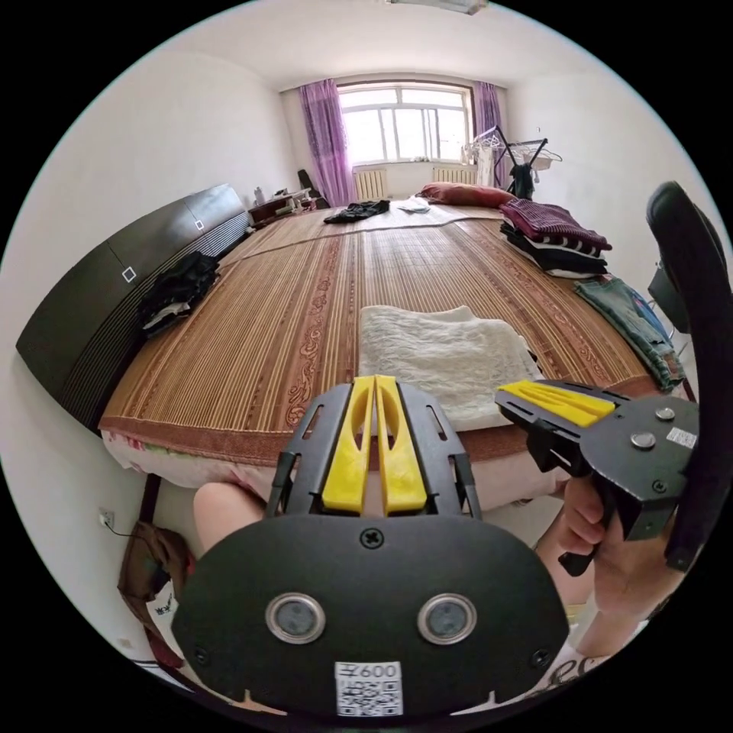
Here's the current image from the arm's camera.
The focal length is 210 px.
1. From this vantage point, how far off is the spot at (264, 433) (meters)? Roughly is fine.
0.52m
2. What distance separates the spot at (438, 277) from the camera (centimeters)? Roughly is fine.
87cm
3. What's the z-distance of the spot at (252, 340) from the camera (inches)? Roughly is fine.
30in
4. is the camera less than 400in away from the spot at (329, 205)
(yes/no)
yes
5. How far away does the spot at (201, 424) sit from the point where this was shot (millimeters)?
553mm
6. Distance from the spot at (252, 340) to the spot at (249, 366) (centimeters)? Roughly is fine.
14cm
